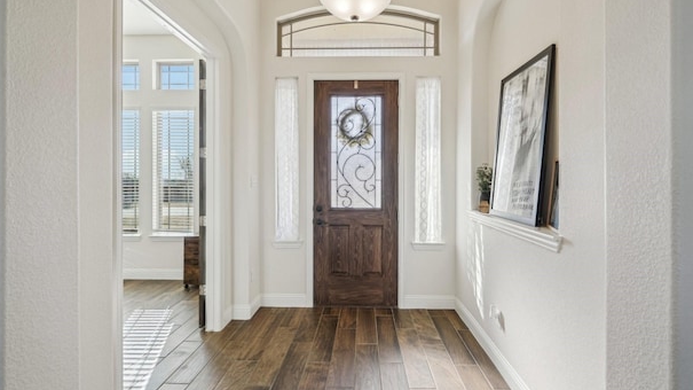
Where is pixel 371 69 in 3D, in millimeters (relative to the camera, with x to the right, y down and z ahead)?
(263, -1288, 3814)

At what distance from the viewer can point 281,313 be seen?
3.67 m

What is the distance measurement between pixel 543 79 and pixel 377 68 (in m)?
2.01

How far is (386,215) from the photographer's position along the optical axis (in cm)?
382

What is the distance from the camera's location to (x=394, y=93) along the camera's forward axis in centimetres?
381

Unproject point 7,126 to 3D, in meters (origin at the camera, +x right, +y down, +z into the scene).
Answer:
(-0.97, -0.19, 1.08)

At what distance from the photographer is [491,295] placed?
8.77 feet

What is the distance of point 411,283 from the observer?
3811mm

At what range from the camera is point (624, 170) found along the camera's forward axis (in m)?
1.06

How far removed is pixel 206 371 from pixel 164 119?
3.73 meters

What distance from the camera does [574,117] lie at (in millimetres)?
1618

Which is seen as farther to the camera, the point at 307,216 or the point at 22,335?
the point at 307,216

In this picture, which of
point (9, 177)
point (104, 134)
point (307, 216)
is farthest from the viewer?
point (307, 216)

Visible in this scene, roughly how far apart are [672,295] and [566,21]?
130cm

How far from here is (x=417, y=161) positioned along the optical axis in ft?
12.4

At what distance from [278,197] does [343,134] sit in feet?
3.07

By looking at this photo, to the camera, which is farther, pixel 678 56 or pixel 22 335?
pixel 22 335

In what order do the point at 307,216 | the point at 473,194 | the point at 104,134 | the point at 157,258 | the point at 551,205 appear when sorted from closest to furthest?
the point at 104,134
the point at 551,205
the point at 473,194
the point at 307,216
the point at 157,258

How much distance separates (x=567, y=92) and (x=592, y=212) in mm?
577

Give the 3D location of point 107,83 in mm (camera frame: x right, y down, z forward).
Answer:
(-1067, -499, 1683)

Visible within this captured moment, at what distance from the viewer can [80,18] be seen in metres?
1.50

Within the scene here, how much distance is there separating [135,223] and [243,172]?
8.73 ft

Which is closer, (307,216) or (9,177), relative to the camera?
(9,177)
